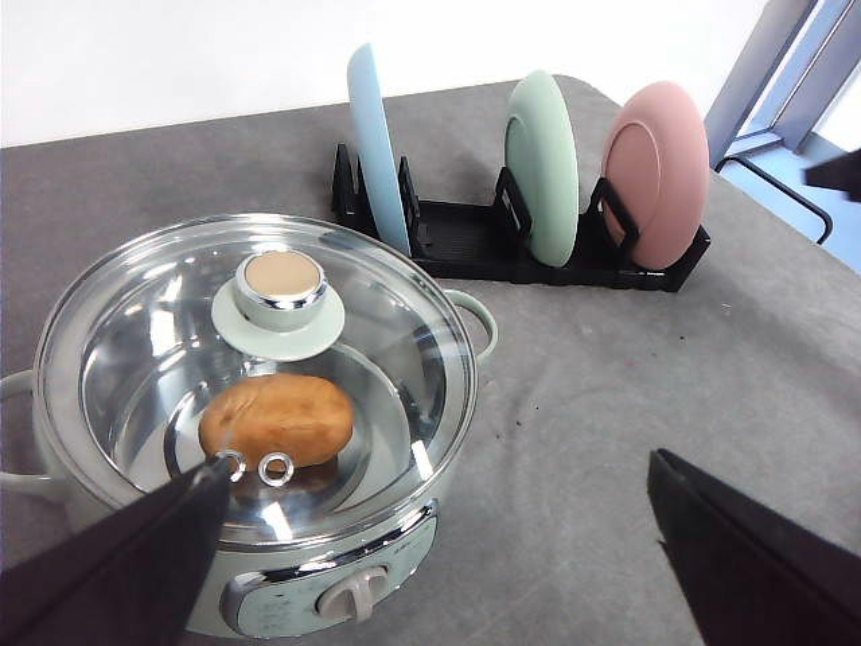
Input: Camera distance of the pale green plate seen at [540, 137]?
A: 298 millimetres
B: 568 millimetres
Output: B
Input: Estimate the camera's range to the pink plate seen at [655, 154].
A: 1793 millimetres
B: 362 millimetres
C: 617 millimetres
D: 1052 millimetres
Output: C
